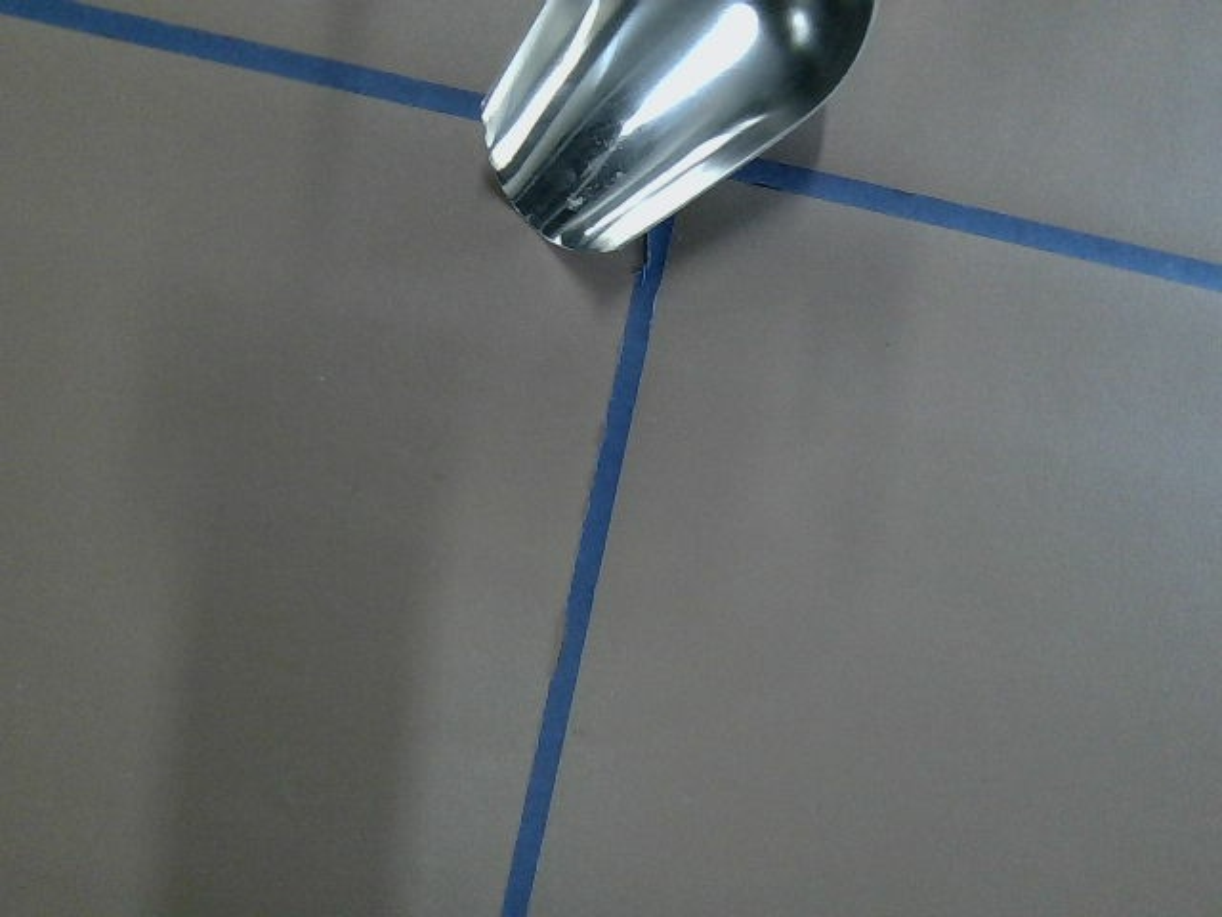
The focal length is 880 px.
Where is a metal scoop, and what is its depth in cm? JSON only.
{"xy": [631, 104], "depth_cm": 30.9}
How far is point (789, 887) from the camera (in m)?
0.358
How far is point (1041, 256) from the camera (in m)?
0.346
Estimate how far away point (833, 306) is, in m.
0.343
